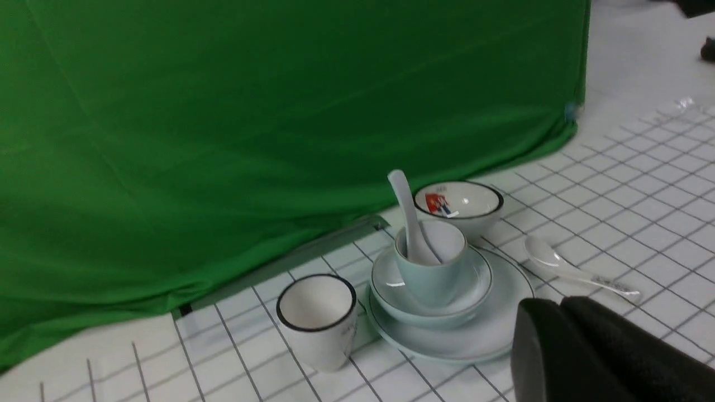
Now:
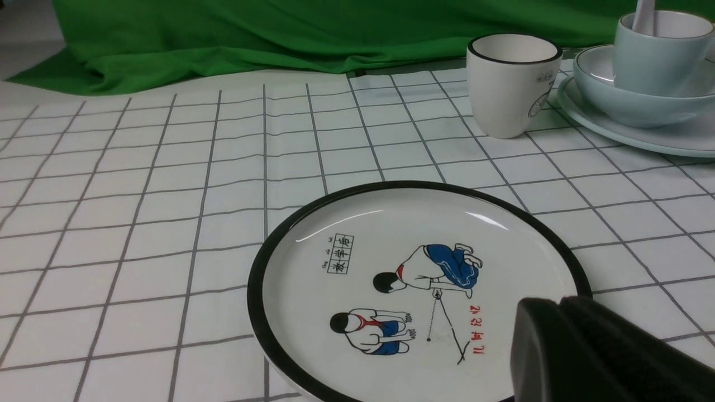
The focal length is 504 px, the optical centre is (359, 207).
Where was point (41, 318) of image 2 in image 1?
out of view
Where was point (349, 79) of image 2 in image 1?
[176, 322]
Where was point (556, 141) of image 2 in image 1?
[375, 360]
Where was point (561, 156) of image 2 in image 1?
[382, 382]
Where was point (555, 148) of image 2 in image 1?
[376, 372]
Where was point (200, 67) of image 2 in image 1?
[12, 357]
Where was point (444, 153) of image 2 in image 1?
out of view
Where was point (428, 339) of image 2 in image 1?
out of view
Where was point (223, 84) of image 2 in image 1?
[43, 370]
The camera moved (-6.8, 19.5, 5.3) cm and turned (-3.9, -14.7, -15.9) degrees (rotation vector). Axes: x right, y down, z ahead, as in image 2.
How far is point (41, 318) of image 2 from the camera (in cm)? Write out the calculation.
Same point in image 1: out of view, so can't triangulate
Estimated depth ~ 29.3 cm
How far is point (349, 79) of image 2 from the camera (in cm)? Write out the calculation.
Same point in image 1: (176, 322)
Lens distortion: small
Without the rotation = (176, 322) rotated by (3.9, 14.7, 15.9) degrees = (295, 247)
Shift in y = 247 - 79 = 168 px
Pixels from centre = 247 - 207 = 40 px
Depth = (focal length * move down - pixels from centre * move ahead) / shift = (504 * 19.5 - 40 * 5.3) / 168 = (9828 - 212) / 168 = 9616 / 168 = 57.2 cm
